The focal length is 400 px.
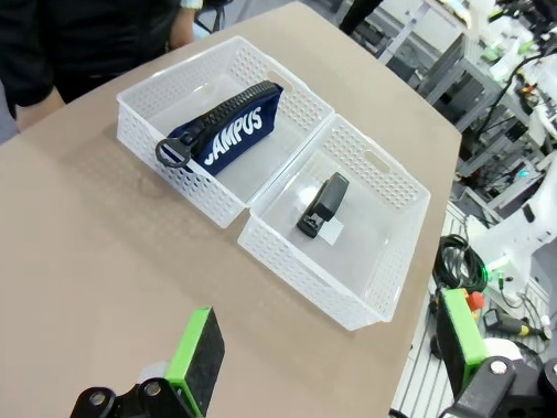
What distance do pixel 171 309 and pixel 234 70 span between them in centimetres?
43.9

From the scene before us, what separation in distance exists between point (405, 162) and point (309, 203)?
1.003ft

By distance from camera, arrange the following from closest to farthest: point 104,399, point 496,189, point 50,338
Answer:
point 104,399 → point 50,338 → point 496,189

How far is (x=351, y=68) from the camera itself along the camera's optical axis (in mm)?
923

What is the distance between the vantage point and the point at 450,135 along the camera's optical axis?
997 mm

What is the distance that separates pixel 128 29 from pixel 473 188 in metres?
2.75

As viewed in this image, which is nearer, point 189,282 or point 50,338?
point 50,338

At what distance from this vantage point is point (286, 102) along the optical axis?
0.67m

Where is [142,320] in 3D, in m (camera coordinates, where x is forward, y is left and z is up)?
(0.400, 0.144, -0.119)

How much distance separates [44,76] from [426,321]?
2.678ft

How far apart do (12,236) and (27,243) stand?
0.063 ft

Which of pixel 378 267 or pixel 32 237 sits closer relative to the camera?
pixel 32 237

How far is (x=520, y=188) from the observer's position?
237.0 centimetres

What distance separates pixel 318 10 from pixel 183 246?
3.37 metres

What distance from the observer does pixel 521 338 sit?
0.87 m

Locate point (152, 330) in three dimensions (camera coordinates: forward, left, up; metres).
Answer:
(0.399, 0.134, -0.129)

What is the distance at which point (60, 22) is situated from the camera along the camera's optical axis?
0.49 meters

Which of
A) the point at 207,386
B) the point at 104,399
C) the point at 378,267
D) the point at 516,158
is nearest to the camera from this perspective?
the point at 104,399

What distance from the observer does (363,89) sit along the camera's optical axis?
35.06 inches

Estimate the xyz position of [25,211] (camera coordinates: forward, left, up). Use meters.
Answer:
(0.394, 0.287, -0.005)

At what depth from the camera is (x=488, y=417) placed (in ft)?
0.23

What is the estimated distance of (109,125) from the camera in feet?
1.68
